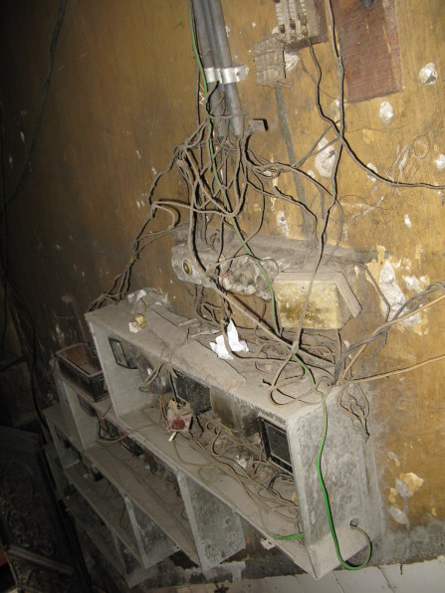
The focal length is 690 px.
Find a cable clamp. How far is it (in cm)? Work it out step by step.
Pixel: (226, 75)
Endpoints: (205, 76), (248, 72)
Size in pixels = √((248 − 205)² + (76 − 72)²) = 43 px
Real size ≈ 12.0 cm
Distance = focal length × real size / size in pixels = 690 × 12.0 / 43 = 192.6 cm
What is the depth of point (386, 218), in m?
1.700
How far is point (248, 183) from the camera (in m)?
2.001
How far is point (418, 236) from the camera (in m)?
1.655
